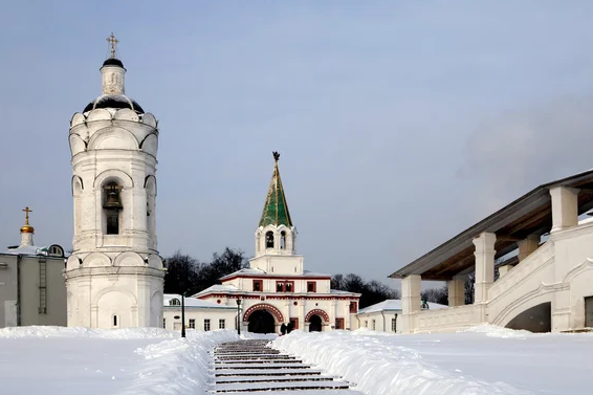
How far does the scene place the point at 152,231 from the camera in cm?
4108

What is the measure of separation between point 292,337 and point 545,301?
9974 millimetres

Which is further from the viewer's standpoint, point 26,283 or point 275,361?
point 26,283

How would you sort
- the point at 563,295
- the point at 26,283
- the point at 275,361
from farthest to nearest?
the point at 26,283, the point at 563,295, the point at 275,361

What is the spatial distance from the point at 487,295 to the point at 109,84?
2481cm

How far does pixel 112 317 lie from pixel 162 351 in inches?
948

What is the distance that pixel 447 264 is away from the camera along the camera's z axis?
32070 millimetres

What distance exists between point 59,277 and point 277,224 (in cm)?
2759

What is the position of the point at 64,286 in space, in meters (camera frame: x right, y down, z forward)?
(-15.04, 5.77, 48.58)

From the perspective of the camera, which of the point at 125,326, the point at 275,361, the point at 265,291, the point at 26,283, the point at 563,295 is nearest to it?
the point at 275,361

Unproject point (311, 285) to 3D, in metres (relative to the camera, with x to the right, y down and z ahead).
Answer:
(1.49, 8.66, 73.89)

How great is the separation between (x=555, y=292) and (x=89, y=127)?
25.7 metres

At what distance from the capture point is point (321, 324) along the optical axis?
74649mm

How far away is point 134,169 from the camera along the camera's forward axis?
130 feet

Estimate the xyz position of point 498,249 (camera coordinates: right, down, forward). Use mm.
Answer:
(8282, 2152, 30892)

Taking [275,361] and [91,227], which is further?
[91,227]

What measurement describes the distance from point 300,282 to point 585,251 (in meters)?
52.6

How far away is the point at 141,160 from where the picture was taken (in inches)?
1566

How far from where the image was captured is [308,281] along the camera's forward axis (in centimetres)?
7364

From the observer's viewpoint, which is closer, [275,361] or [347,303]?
[275,361]

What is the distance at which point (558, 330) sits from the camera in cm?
2272

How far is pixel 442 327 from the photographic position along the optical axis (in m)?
29.7

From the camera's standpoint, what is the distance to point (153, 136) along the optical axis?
4061cm
